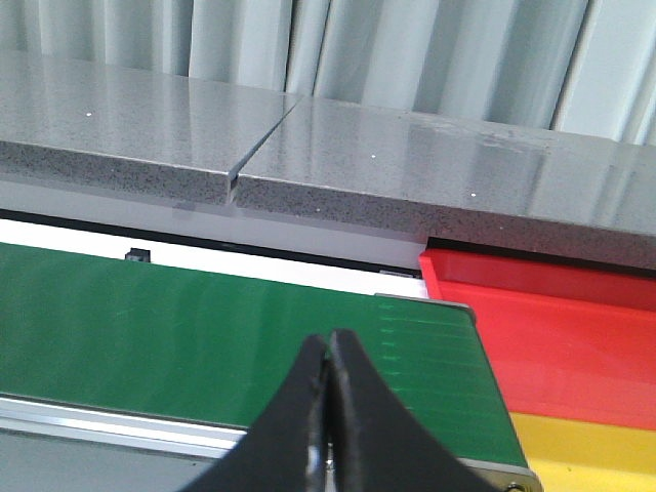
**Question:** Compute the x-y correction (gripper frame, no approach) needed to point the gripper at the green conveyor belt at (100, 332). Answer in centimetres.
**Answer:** It's 14.0 centimetres left and 9.3 centimetres down.

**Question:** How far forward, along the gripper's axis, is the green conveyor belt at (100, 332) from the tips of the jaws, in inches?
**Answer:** 6.6 inches ahead.

